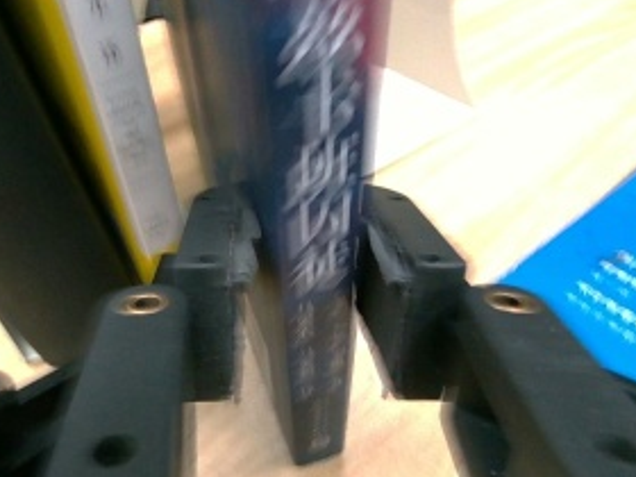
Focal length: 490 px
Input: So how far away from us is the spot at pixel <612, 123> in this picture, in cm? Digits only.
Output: 26.3
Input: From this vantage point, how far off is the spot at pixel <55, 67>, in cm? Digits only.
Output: 9.9
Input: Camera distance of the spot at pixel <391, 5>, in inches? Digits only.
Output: 10.9
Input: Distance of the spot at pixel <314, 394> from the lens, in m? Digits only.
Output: 0.109
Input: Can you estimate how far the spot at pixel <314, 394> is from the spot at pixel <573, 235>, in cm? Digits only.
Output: 10.1
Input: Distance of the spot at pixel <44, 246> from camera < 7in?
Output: yes
